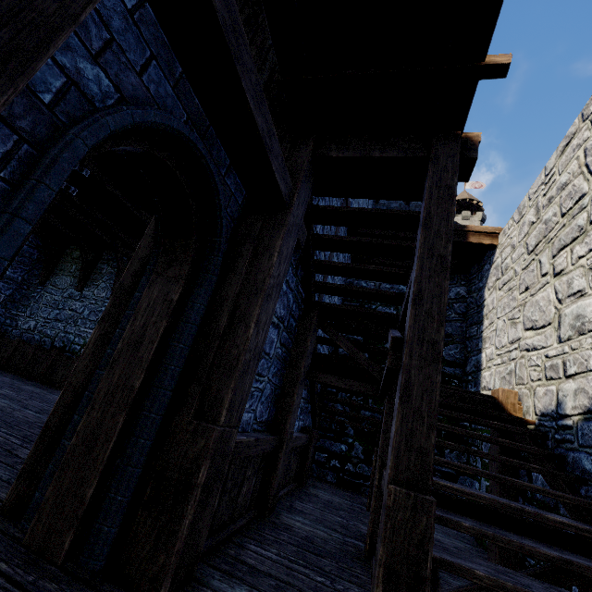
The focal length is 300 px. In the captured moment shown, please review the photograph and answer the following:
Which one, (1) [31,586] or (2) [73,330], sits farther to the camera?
(2) [73,330]

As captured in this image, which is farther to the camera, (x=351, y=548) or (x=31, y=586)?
(x=351, y=548)

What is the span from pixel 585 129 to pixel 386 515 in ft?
17.2

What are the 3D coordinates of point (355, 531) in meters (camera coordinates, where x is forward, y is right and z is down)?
(4.02, 0.81, 3.20)

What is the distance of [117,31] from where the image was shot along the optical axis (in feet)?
4.97

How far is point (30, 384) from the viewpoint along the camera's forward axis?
8562 mm

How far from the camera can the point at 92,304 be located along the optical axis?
10.7 metres

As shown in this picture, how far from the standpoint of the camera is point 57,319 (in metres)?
10.8

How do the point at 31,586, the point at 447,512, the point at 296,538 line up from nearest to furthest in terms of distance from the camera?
the point at 31,586 → the point at 447,512 → the point at 296,538

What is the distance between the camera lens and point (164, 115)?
175cm

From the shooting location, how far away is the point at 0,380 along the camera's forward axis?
7781 millimetres

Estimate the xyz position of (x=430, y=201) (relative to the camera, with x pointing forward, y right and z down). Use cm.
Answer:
(254, 116, -81)

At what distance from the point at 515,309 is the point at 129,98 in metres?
6.00

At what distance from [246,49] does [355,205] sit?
27.0 ft

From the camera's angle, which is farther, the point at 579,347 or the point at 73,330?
the point at 73,330

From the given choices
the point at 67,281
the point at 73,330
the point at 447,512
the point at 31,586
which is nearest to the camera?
the point at 31,586

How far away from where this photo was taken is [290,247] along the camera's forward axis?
9.77 ft

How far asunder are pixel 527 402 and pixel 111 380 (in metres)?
5.17

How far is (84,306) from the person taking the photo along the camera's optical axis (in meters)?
10.7

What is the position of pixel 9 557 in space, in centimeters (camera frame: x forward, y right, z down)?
(182, -176, 161)

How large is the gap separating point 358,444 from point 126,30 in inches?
305

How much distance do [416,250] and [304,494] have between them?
4698mm

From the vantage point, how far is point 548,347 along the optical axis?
154 inches
